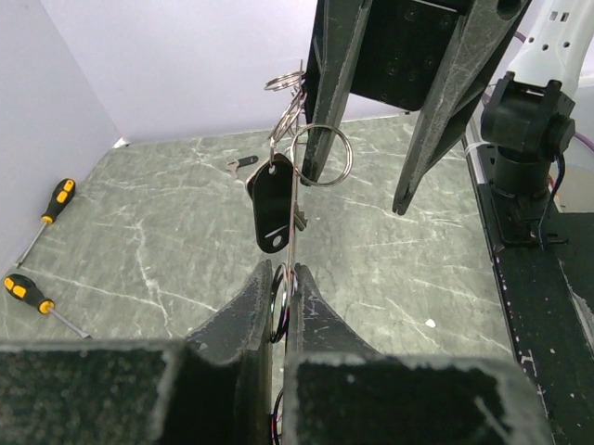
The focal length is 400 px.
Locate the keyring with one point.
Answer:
(294, 218)

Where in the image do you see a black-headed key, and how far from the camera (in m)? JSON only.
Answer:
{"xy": [271, 202], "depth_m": 0.149}

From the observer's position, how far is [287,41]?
71.2 centimetres

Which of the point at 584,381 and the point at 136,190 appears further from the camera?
the point at 136,190

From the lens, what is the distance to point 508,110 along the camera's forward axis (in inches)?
16.54

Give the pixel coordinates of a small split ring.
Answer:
(321, 156)

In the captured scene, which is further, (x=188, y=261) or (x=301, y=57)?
(x=301, y=57)

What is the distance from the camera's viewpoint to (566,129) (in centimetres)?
40.1

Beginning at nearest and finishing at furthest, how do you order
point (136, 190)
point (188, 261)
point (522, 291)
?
point (522, 291)
point (188, 261)
point (136, 190)

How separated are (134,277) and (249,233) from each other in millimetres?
170

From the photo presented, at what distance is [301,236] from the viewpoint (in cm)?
54.5

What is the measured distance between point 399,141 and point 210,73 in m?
0.389

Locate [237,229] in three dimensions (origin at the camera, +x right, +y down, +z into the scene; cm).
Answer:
(-8.6, 1.0, 58.5)

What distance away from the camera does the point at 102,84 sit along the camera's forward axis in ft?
2.708

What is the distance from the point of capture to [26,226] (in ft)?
2.206

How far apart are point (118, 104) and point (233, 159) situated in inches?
12.82

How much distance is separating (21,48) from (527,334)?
2.800ft

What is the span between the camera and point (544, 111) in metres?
0.397

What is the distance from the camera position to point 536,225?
0.456 metres

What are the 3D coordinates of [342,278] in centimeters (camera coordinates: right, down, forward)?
(5.4, 6.7, 47.9)
